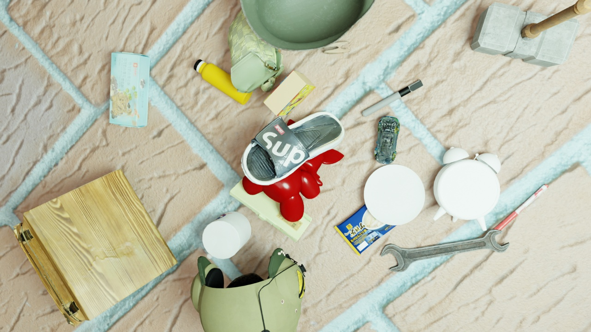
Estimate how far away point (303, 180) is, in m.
0.877
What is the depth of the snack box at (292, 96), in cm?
91.2
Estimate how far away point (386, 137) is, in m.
0.916
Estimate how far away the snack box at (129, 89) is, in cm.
102.6
